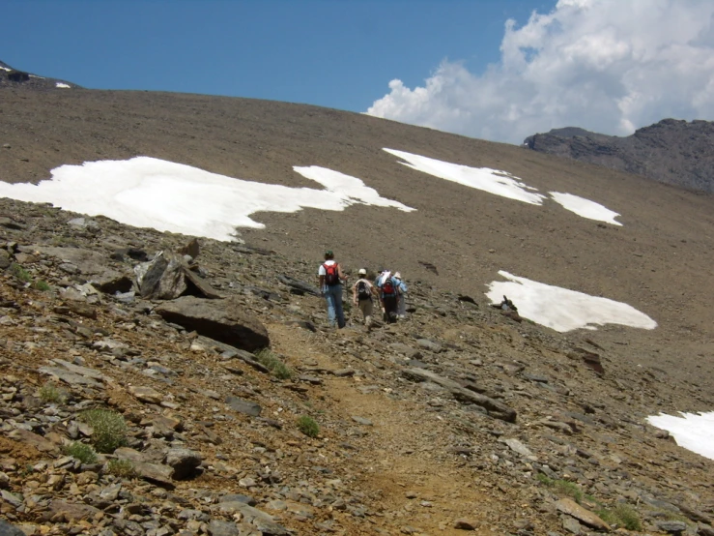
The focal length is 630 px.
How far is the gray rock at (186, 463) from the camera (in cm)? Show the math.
Edges: (165, 459), (202, 459)
Actual size: about 35.7 cm
Apparent size = 202 - 165 = 37 px
Distance = focal length * actual size / apparent size = 630 * 35.7 / 37 = 607.9 cm
